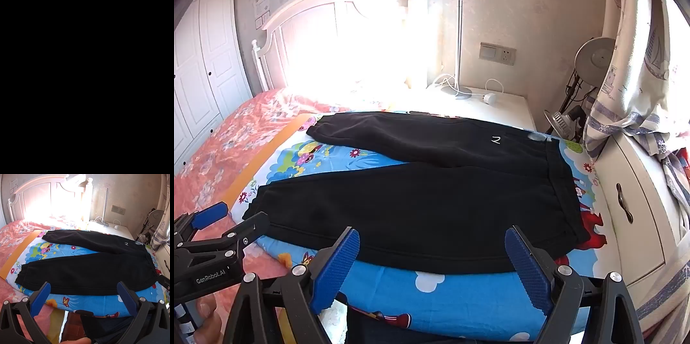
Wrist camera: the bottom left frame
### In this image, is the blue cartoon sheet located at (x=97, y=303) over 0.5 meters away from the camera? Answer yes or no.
No

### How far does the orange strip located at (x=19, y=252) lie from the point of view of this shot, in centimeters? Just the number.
48

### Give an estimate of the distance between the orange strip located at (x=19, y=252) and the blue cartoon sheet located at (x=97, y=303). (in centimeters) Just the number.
64

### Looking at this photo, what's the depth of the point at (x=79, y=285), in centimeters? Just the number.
33

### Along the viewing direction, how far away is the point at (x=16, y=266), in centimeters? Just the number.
39

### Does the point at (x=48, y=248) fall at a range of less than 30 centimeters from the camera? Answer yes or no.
No

